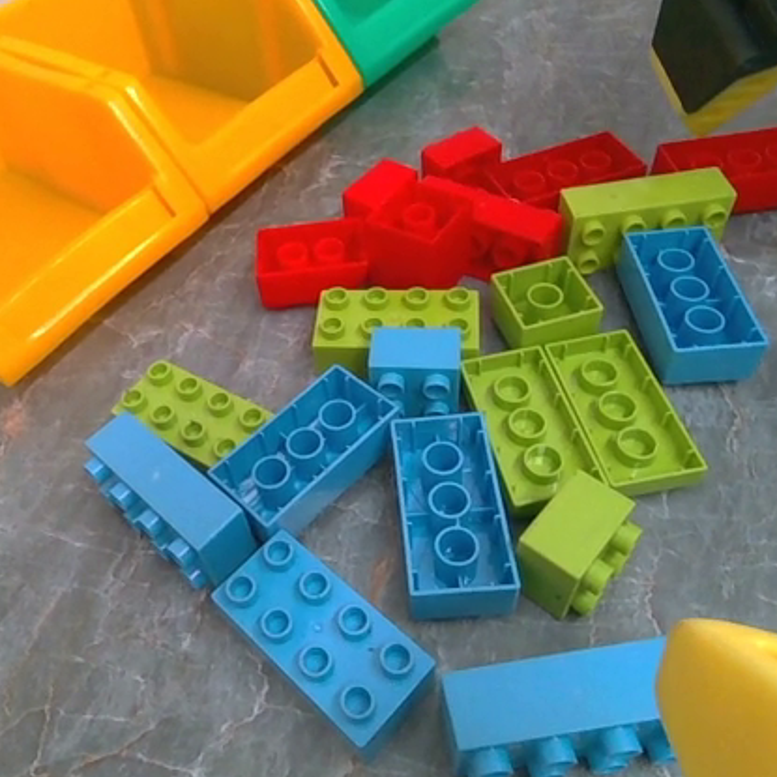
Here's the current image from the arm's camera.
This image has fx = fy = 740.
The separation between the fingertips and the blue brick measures 128 mm.
